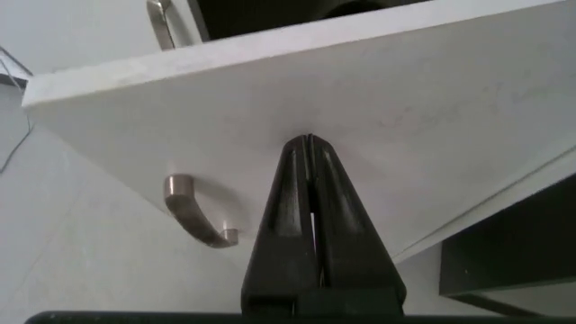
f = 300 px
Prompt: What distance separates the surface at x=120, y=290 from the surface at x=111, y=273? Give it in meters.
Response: 0.061 meters or so.

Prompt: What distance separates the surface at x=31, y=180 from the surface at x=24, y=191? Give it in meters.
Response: 0.042 meters or so.

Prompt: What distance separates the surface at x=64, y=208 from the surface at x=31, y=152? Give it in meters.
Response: 0.319 meters or so.

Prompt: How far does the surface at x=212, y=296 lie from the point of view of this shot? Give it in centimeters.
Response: 77.3 centimeters from the camera.

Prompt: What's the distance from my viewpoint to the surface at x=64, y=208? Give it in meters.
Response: Looks like 0.944 meters.

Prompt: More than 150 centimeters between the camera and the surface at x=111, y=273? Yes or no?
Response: no

